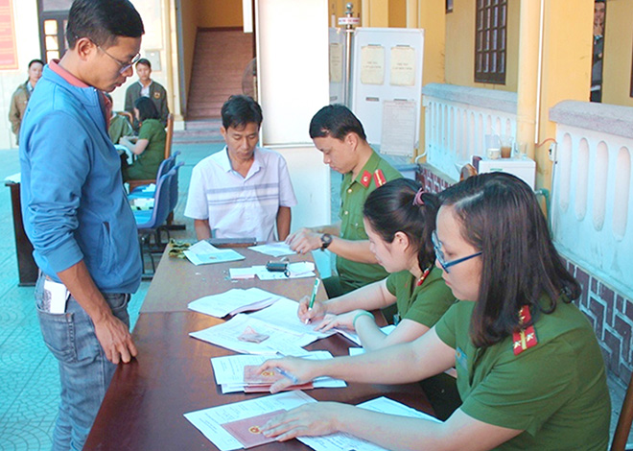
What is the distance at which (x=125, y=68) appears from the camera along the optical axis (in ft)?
6.70

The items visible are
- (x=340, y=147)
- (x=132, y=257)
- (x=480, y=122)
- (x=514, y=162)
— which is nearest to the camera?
(x=132, y=257)

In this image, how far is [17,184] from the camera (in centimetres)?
503

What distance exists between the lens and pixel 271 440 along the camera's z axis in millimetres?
1532

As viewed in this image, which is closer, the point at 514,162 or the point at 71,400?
the point at 71,400

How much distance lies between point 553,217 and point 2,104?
41.6ft

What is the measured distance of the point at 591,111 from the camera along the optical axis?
3.33m

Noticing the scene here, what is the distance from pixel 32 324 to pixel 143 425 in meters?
3.10

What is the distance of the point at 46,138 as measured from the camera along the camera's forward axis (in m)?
1.87

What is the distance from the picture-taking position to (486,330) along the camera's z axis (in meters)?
1.45

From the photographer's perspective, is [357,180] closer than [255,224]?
Yes

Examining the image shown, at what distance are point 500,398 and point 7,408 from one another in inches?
104

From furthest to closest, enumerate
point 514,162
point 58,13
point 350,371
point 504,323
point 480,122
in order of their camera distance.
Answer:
1. point 58,13
2. point 480,122
3. point 514,162
4. point 350,371
5. point 504,323

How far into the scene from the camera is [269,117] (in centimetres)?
459

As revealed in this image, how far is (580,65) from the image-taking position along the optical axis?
3793 mm

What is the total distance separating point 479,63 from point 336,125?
4780mm

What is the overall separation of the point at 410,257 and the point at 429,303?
15 cm

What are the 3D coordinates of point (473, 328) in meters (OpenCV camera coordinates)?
(0.33, 0.21, 1.47)

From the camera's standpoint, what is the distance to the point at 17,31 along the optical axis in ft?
45.5

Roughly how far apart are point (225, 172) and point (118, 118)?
13.3ft

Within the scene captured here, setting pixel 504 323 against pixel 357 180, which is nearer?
pixel 504 323

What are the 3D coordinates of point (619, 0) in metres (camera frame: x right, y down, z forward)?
(2.27, -1.69, 5.34)

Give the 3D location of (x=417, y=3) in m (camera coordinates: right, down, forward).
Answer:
(0.99, -2.16, 6.92)
